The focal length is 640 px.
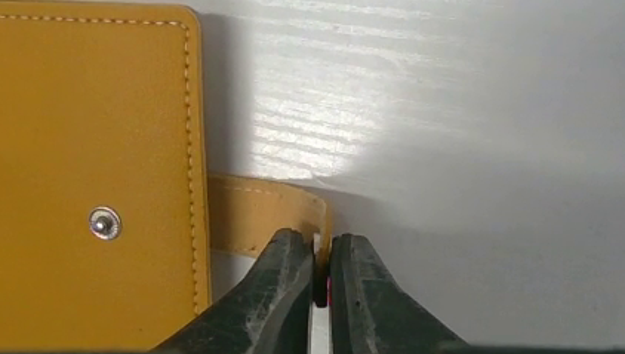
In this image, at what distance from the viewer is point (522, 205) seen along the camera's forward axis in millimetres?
145

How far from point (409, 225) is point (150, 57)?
74mm

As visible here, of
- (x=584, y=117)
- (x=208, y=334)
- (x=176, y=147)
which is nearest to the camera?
(x=208, y=334)

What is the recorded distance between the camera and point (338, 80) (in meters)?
0.15

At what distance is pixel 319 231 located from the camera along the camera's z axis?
15.8 cm

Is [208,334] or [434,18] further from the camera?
[434,18]

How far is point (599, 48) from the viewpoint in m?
0.13

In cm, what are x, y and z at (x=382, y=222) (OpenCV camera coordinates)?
(1.8, 1.1, 15.7)

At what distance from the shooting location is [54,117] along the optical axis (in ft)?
0.53

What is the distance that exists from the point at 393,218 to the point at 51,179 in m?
0.09

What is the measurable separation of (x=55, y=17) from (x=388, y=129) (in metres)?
0.08

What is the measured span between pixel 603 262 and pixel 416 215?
0.04 metres

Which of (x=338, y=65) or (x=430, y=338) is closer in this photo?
(x=430, y=338)

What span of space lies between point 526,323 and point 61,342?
5.03 inches

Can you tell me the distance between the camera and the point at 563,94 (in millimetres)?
136

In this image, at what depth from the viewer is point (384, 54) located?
0.14 meters

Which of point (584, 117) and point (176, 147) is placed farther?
point (176, 147)

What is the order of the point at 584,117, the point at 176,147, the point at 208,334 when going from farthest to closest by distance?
the point at 176,147 → the point at 584,117 → the point at 208,334

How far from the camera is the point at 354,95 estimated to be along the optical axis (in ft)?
0.49

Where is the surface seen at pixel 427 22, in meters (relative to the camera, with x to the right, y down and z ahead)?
(0.026, -0.034, 0.140)

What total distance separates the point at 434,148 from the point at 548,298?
0.04 m

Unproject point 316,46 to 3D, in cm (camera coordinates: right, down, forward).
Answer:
(0.1, -3.1, 15.0)

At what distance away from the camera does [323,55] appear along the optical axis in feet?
0.49
